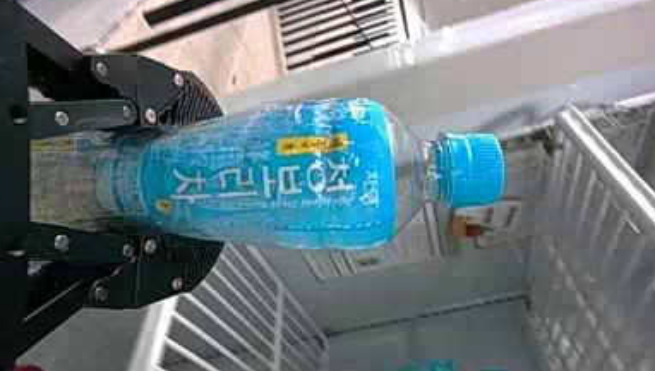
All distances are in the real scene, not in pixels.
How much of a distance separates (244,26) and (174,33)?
5.051ft

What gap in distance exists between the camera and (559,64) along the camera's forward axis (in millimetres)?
250

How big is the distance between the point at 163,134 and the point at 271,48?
3279 mm

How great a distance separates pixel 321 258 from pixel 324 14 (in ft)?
14.281

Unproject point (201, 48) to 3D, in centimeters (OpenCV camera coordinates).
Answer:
(-55.7, -60.5, 165.4)

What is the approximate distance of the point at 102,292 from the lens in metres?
0.116

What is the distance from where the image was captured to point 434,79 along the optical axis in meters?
0.257

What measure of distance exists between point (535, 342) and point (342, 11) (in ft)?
14.280

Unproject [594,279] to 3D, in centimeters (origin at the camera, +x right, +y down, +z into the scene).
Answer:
(20.3, 7.1, 27.5)

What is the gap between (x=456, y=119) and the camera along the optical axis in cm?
28.0

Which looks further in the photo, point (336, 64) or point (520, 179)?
point (520, 179)

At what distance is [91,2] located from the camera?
1.374m

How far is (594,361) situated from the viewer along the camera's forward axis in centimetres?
31.4

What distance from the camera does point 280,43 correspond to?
12.524 ft

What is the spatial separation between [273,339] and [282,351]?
0.018 m

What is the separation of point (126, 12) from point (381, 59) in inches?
49.05

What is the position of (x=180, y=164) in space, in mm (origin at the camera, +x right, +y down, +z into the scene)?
(-48, -7, 125)

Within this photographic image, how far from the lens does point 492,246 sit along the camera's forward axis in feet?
1.308

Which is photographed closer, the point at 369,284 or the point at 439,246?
the point at 439,246

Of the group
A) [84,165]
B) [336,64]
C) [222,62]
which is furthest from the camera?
[222,62]

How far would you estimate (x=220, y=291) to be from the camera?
0.298 meters

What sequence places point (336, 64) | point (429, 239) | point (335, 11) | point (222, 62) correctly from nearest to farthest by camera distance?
point (336, 64)
point (429, 239)
point (222, 62)
point (335, 11)

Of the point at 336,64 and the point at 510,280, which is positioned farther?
the point at 510,280
